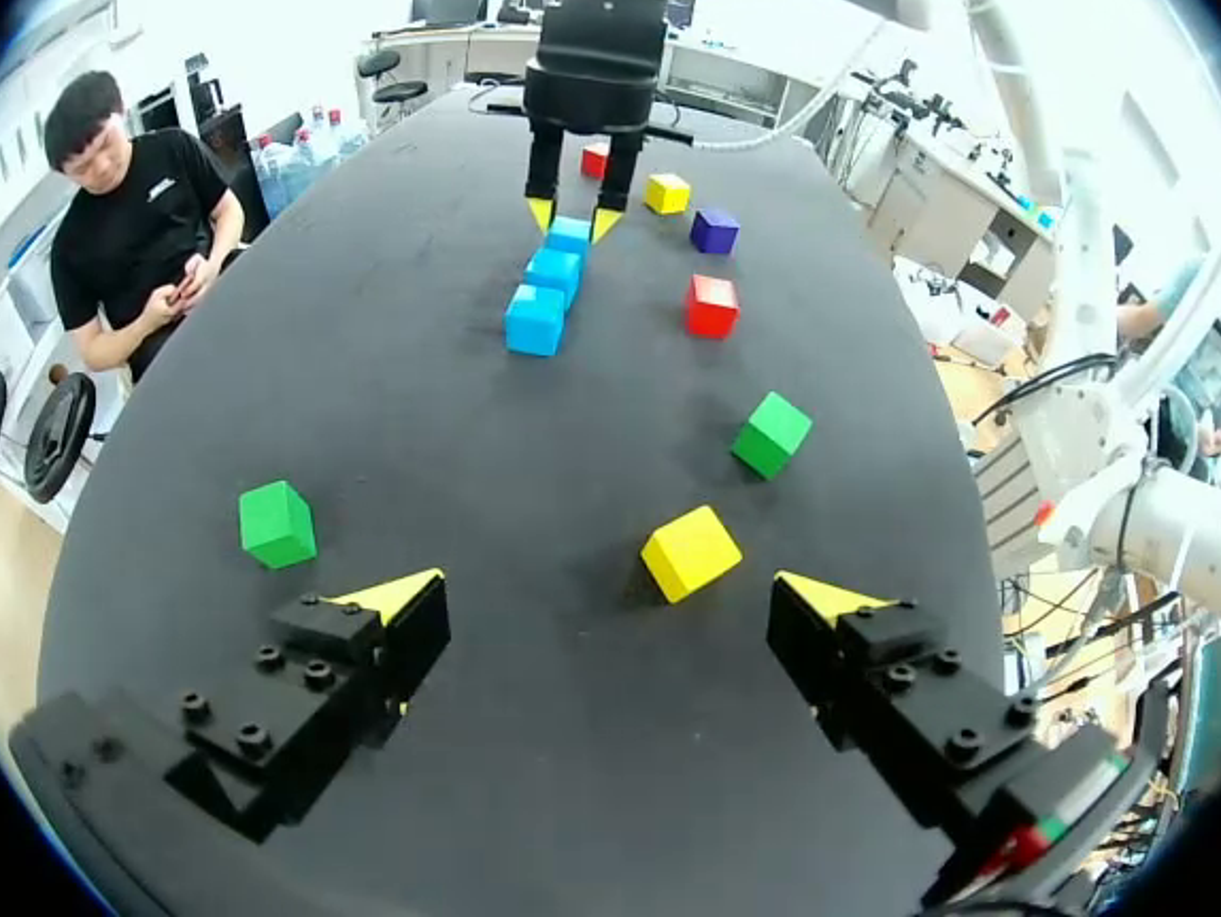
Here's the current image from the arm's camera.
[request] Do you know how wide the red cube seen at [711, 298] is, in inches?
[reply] Roughly 1.4 in.
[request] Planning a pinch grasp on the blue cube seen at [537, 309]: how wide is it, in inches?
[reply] Roughly 1.3 in.
